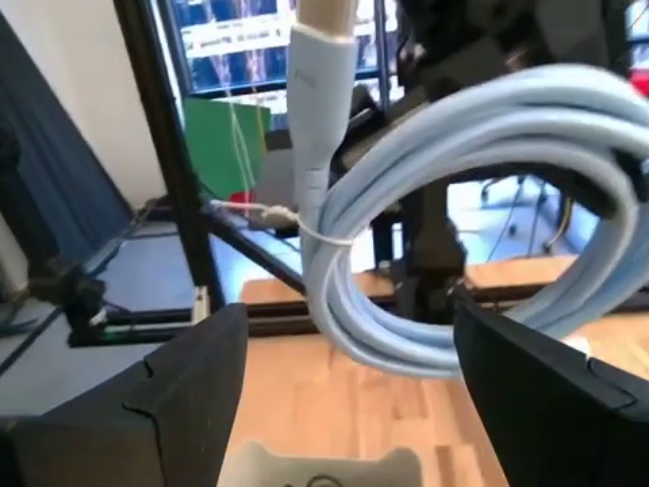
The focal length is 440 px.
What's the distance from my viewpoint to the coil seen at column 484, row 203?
Estimated at 317.8 cm.
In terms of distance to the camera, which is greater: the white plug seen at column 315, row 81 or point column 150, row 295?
Point column 150, row 295 is more distant.
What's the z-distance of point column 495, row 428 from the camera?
Estimated at 8.8 cm.
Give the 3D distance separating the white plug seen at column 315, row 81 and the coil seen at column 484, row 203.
The distance is about 328.8 cm.
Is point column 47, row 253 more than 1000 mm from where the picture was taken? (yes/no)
no
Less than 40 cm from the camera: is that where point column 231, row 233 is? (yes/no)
no
